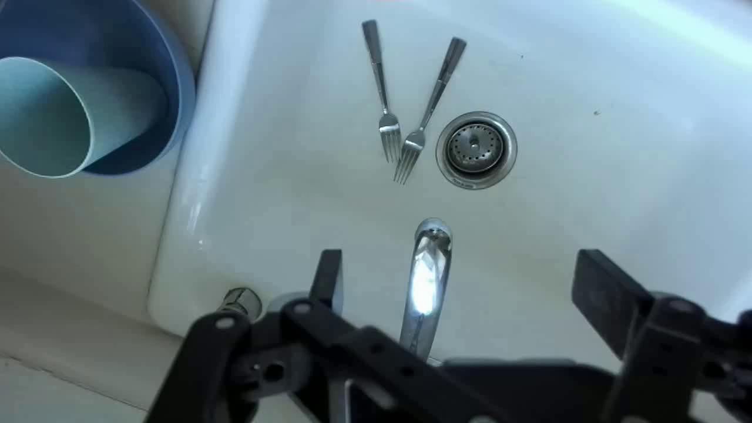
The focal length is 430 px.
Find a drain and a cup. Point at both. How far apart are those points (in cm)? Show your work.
Drain: pixel (476, 147), depth ≈ 61.9 cm
Cup: pixel (90, 101), depth ≈ 31.3 cm
Offset across the image ≈ 35.0 cm
Depth offset = 61.9 - 31.3 = 30.6 cm
Straight-line distance = √(offset across the image² + depth offset²) = √(35.0² + 30.6²) = 46.5 cm
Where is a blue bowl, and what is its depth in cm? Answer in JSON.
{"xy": [95, 33], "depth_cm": 41.7}
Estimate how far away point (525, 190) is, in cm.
63.2
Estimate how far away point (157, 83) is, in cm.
42.8
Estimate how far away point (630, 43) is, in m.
0.537
